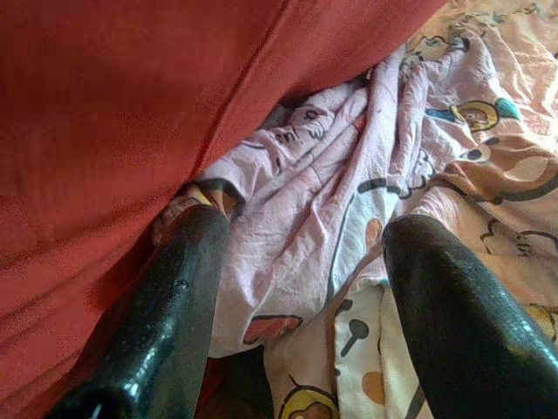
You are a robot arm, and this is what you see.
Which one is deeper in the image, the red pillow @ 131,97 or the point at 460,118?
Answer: The point at 460,118
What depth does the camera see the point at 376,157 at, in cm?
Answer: 38.5 cm
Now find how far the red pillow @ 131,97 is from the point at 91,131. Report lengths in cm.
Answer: 1.4 cm
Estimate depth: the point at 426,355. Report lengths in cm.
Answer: 7.6 cm
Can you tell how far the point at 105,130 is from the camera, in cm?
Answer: 10.0 cm
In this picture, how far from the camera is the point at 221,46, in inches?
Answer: 4.2 in
